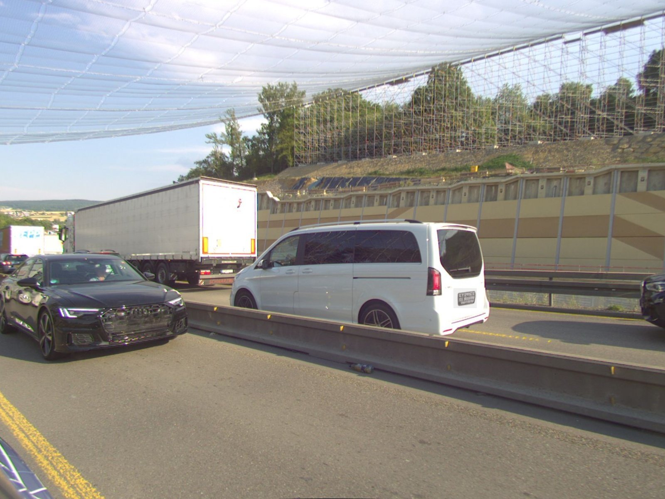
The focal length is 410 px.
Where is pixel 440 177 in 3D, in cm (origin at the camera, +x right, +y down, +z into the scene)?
(1610, -1038, 6142)

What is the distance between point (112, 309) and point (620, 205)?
171 feet

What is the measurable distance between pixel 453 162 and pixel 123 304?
7641 centimetres

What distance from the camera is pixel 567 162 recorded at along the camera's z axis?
205ft

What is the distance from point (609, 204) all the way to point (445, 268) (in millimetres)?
50050

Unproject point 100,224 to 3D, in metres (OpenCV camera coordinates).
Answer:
(-11.86, -1.22, 21.21)

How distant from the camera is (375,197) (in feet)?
220

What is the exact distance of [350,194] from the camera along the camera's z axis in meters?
69.9

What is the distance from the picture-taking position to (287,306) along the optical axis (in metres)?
7.34

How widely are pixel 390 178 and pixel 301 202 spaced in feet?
57.1

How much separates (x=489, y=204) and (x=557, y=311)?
157ft

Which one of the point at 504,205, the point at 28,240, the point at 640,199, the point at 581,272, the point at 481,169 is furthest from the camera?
the point at 481,169

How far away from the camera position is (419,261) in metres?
5.70

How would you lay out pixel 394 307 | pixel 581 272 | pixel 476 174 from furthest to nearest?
pixel 476 174
pixel 581 272
pixel 394 307

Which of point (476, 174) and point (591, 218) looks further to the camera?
point (476, 174)

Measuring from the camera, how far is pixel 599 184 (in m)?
47.4

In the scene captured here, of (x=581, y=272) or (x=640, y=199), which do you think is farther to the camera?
(x=640, y=199)

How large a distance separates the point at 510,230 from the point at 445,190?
1117 centimetres

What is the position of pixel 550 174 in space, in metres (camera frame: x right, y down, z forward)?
(26.31, -8.82, 49.85)

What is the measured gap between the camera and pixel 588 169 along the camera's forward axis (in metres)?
49.1

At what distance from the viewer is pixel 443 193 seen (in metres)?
60.2

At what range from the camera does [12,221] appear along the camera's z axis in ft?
125

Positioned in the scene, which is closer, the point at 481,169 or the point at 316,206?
the point at 481,169
